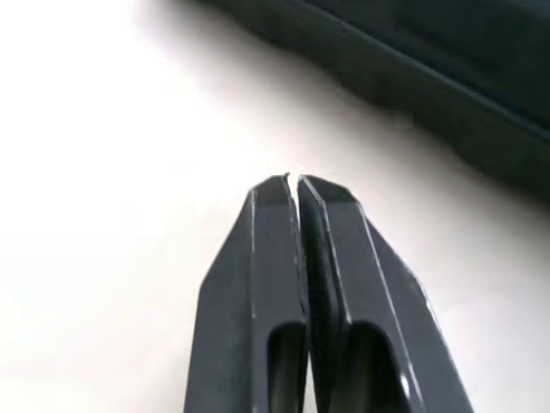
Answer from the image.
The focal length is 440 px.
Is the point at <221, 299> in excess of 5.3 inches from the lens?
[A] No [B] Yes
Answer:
[A] No
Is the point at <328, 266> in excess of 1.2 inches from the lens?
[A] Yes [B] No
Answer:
[A] Yes
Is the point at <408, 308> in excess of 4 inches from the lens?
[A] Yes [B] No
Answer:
[B] No
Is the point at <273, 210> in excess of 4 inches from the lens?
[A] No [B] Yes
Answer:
[A] No
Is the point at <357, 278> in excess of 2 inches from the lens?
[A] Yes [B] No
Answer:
[A] Yes
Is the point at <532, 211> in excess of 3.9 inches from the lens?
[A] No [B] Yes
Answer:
[B] Yes
